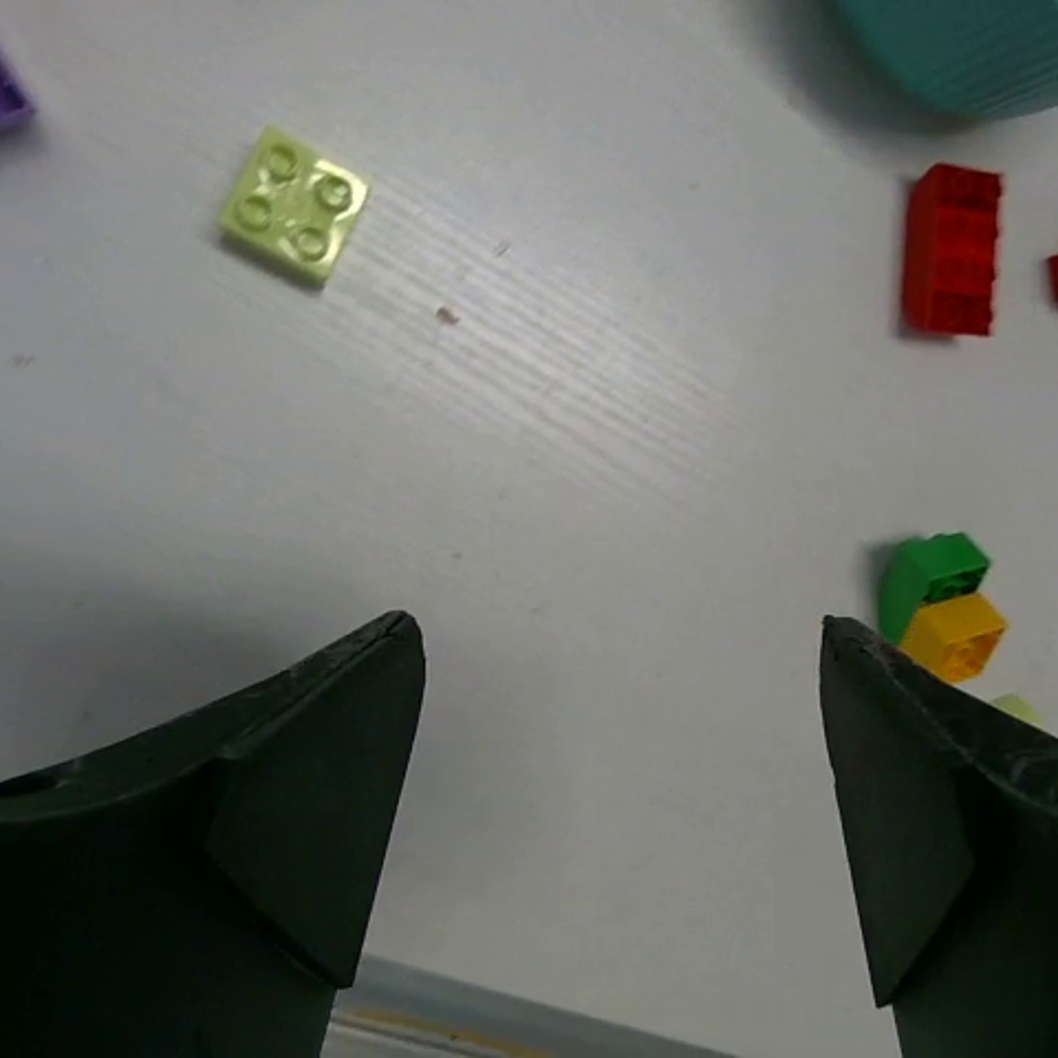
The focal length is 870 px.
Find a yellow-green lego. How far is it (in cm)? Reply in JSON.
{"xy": [296, 203], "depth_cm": 24.7}
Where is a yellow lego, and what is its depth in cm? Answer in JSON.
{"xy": [953, 638], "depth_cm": 32.9}
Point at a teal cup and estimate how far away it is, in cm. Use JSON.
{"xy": [970, 56], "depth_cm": 28.1}
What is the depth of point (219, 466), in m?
0.264
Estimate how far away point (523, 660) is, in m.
0.308
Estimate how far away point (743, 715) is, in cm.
34.5
